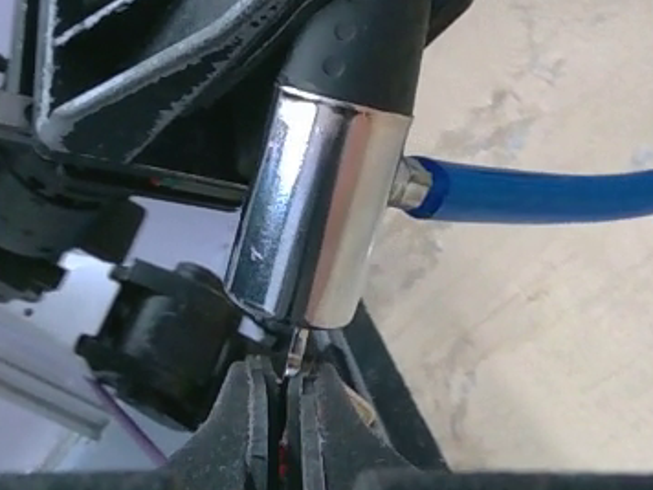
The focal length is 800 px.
<question>Check whether the chrome cylinder near (314, 210) measures more than 4 cm from side to side.</question>
<answer>nope</answer>
<question>wondering how long the chrome cylinder near (314, 210) is
I need it in centimeters. No need to be exact. Leave out the unit.</question>
<answer>4</answer>
<question>Tell me the distance from the camera to the chrome cylinder near (314, 210). I need it in centimeters. No need to be exact. Leave out the unit.</question>
<answer>13</answer>
